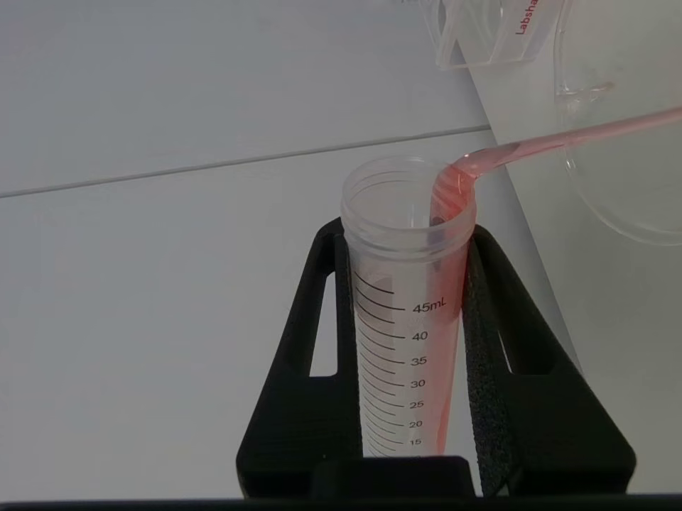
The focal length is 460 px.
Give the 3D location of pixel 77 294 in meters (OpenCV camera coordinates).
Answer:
(-0.191, 0.029, 0.344)

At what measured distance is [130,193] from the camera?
1.230 ft

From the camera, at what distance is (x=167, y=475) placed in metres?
0.308

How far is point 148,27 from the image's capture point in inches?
17.28

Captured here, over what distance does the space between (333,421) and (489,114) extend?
0.390 meters

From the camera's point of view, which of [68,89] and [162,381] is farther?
[68,89]

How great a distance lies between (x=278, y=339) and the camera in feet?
1.125

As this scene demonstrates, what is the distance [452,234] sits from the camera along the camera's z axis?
0.108 metres

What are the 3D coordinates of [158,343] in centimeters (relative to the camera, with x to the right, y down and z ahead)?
(-13.0, 6.3, 33.6)

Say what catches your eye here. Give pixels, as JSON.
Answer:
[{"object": "thin pink-red stream", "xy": [630, 125]}, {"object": "clear graduated test tube", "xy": [406, 319]}]

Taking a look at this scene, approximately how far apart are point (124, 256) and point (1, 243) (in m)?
0.091

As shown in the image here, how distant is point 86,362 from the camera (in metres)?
0.328

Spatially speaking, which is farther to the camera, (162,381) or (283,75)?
(283,75)

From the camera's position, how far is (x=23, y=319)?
33.6 centimetres

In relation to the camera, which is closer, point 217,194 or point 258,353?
point 258,353

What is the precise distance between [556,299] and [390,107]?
22.8 cm

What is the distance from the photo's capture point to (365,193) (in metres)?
0.126

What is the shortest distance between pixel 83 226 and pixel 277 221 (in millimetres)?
147
